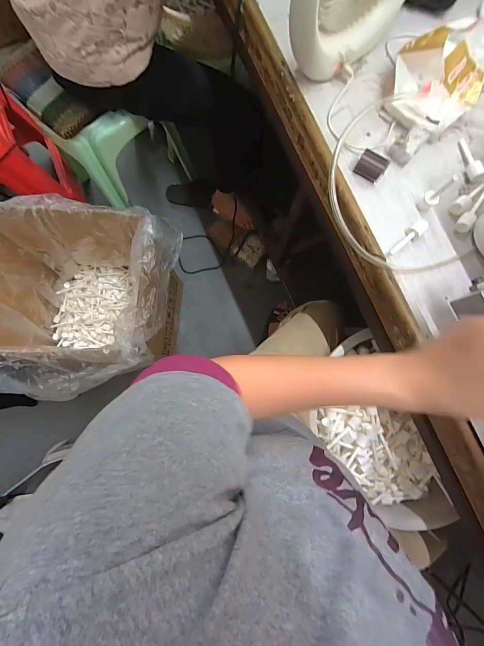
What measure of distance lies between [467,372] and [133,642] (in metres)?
0.232

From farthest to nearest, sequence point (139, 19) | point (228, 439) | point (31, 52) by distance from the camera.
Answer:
point (31, 52)
point (139, 19)
point (228, 439)

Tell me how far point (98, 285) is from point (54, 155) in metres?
0.454

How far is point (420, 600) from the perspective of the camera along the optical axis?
0.708ft

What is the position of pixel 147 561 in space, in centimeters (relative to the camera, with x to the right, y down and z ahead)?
(-3.5, 8.7, 11.1)

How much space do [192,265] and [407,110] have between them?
0.856 metres

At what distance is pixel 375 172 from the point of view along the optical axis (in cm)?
41.9

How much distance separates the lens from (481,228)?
16.23 inches

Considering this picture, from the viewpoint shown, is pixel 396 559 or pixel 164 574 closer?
pixel 164 574

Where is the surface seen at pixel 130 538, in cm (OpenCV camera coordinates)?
(-4.2, 8.1, 11.4)

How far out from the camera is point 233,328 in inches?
42.10

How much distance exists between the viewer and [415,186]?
43.4cm

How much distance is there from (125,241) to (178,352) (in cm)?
44.2

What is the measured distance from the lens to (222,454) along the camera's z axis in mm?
186

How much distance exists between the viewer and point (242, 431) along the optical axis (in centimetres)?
22.3

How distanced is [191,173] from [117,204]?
1.068 ft

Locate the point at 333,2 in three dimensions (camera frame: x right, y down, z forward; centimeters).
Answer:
(10.5, -36.6, 34.7)

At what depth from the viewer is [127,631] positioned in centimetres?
9.6

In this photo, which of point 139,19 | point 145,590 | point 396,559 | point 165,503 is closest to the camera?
point 145,590

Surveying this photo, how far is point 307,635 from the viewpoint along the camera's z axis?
0.446 ft

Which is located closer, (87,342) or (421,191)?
(421,191)

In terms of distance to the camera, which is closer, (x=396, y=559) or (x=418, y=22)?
(x=396, y=559)

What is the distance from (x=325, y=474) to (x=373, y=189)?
386 mm
